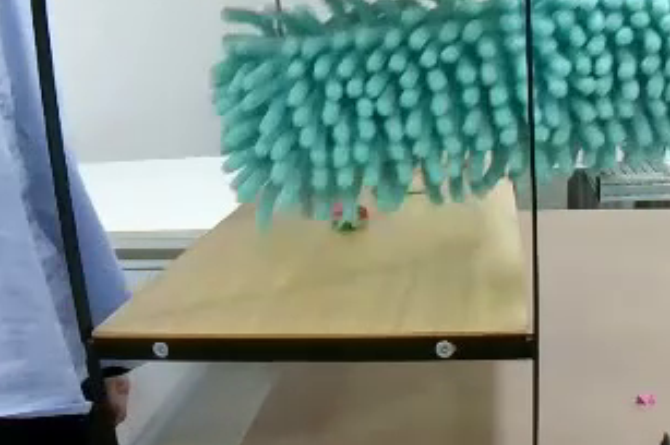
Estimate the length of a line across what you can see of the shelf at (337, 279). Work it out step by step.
Actual span ≈ 20.0 cm
Opposite edges: (140, 290), (530, 270)
Apparent span = √((530 - 140)² + (290 - 270)²) = 391 px
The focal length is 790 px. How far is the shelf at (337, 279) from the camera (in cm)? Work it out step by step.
Depth = focal length × actual span / apparent span = 790 × 20.0 / 391 = 40.4 cm
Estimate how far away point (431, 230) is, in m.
0.468
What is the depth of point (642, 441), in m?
0.520
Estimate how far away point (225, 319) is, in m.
0.354
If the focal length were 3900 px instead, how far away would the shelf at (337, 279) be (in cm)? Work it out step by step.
Depth = focal length × actual span / apparent span = 3900 × 20.0 / 391 = 199.5 cm
